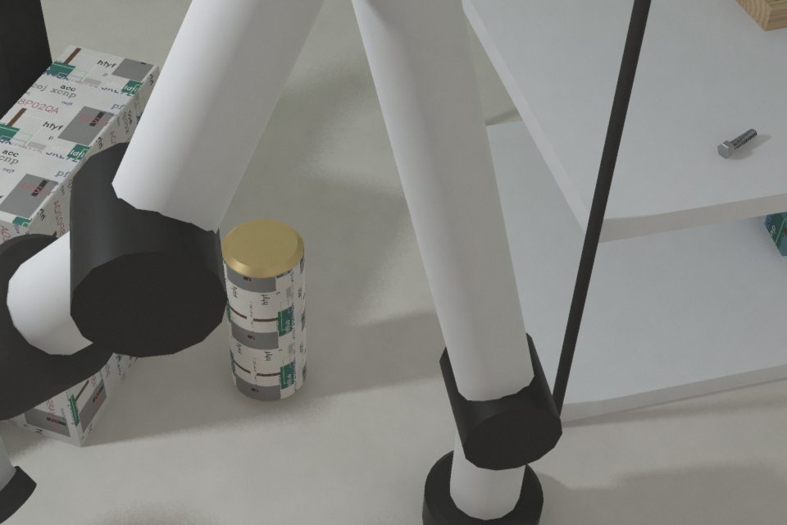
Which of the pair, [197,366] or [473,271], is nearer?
[473,271]

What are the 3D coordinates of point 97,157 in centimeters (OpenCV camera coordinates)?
(-11.6, -4.1, 47.9)

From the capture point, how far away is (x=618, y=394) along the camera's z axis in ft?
2.819

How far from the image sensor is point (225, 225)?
38.93 inches

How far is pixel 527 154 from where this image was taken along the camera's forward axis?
3.414 ft

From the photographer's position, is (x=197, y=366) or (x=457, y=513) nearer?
(x=457, y=513)

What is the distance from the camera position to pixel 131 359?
876 millimetres

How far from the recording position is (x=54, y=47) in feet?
3.774

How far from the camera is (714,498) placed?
821 mm

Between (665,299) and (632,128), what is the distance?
0.613 ft

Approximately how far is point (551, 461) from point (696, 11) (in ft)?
1.120

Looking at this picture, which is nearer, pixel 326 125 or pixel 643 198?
pixel 643 198

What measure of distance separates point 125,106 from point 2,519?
26.9cm

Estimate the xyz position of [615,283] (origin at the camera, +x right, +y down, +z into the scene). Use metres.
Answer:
(0.170, 0.016, 0.936)

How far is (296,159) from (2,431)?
0.348m

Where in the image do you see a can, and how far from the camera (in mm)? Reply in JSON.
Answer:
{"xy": [266, 308], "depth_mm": 790}

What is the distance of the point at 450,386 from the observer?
706mm

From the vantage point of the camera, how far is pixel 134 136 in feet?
1.505
